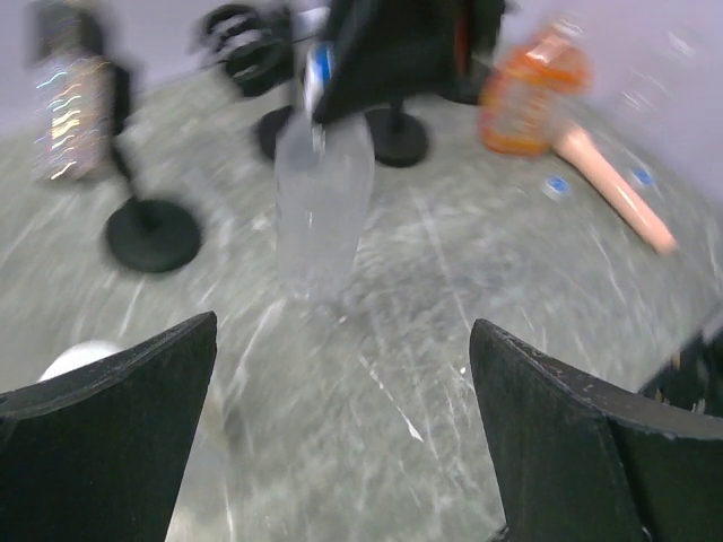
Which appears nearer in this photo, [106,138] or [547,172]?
[106,138]

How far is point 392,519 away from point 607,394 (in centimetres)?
37.5

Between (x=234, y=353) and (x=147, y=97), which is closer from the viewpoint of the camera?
(x=234, y=353)

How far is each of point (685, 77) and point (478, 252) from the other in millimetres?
443

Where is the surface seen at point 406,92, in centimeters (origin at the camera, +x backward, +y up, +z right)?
(-22.9, 9.4, 2.4)

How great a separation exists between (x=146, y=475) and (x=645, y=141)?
2.900 ft

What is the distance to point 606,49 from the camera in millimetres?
730

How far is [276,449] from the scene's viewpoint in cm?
41.7

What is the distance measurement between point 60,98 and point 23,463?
12.81 inches

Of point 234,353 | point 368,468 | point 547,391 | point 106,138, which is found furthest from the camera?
point 234,353

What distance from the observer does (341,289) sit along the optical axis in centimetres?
51.1

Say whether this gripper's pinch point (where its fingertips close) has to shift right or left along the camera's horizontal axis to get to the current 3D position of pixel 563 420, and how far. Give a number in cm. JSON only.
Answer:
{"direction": "right", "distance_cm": 4.3}

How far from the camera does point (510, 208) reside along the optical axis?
60.9 cm

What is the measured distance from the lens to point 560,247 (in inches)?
23.02

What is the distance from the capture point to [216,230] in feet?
1.738

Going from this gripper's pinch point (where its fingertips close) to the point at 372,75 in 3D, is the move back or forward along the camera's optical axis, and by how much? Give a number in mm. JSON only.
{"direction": "forward", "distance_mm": 71}

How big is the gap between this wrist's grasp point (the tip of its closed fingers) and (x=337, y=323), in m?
0.343

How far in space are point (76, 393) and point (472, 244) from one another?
53.0 centimetres

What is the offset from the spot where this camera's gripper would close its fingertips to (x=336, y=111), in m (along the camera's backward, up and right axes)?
(-0.084, 0.104, -0.007)

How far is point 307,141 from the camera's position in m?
0.259

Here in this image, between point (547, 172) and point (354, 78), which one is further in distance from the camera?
point (547, 172)

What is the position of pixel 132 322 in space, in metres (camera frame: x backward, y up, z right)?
(-0.460, -0.051, -0.238)

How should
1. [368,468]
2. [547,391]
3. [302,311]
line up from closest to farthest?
[547,391] < [368,468] < [302,311]

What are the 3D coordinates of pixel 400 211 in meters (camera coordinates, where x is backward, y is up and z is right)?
(-0.581, 0.081, 0.053)

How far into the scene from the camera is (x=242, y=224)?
53.9 centimetres

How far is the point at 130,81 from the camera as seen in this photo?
380 millimetres

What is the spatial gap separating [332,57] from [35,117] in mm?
559
